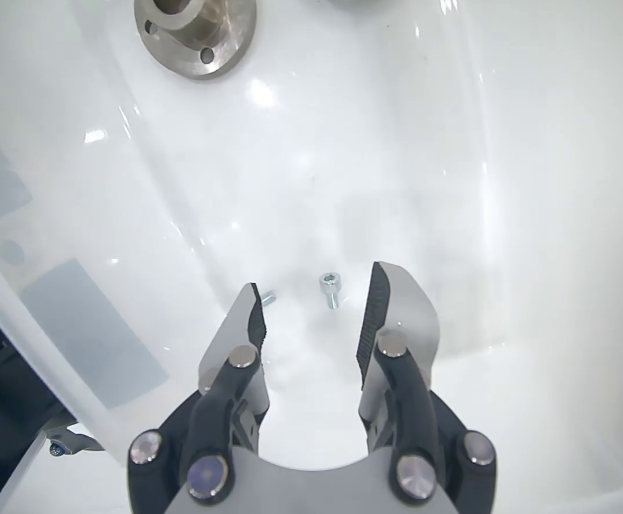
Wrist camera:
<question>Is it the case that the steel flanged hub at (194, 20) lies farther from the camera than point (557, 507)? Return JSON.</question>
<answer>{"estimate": false}</answer>
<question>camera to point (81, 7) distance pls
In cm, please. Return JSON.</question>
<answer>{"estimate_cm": 14.0}</answer>
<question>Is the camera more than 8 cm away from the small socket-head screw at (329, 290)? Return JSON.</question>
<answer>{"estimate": true}</answer>
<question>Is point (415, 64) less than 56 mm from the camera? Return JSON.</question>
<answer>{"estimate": false}</answer>
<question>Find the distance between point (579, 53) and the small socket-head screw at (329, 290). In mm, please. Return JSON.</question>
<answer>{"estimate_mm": 177}</answer>
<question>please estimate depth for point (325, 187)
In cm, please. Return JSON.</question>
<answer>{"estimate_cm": 15.6}</answer>
